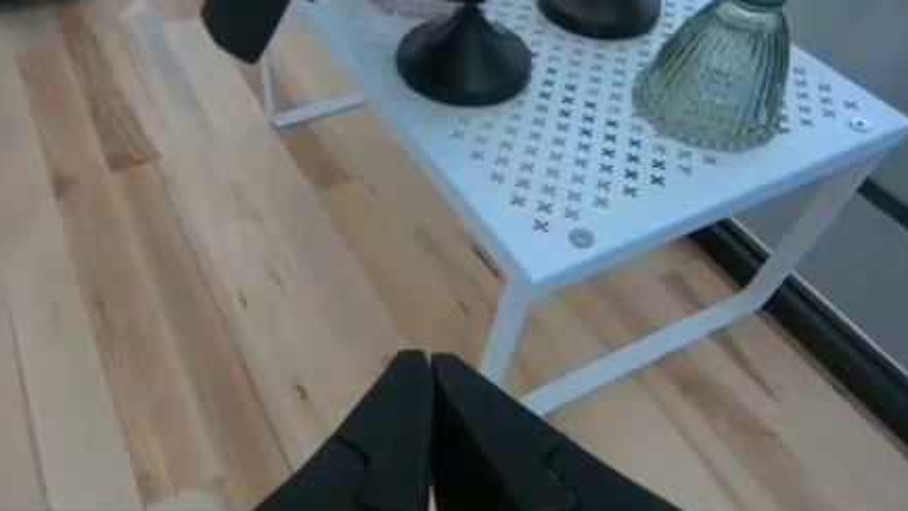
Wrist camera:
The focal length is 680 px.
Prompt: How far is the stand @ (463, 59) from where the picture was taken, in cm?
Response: Depth: 33.0 centimeters.

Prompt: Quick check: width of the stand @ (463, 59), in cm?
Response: It's about 5.7 centimeters across.

